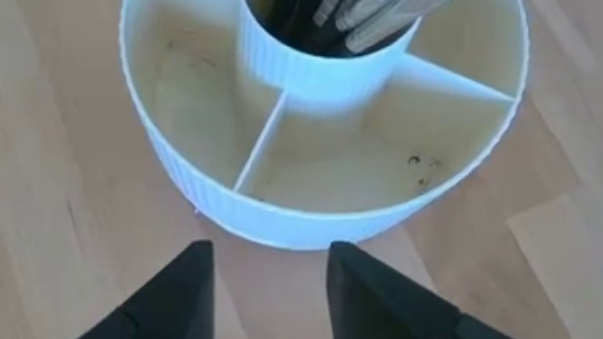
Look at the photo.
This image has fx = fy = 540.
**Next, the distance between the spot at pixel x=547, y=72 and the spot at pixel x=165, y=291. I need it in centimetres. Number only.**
32.3

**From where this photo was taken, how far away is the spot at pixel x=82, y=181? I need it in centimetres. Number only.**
29.0

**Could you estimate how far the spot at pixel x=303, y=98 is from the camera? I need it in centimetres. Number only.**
21.4

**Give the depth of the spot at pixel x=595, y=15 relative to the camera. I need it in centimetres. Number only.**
36.3

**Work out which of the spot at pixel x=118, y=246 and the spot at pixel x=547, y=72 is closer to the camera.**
spot at pixel x=118, y=246

